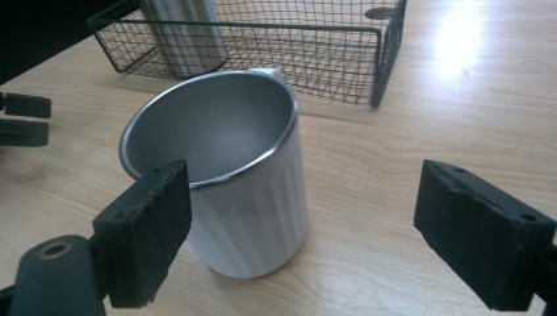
> Is a mug visible?
Yep.
> The spot at 321,152 to the spot at 490,175, how far in millimeters? A rough figure will do. Digits only.
128
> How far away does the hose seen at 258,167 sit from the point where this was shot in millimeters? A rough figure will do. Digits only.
Not in this picture.
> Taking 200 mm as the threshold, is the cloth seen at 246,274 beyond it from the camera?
Not in this picture.
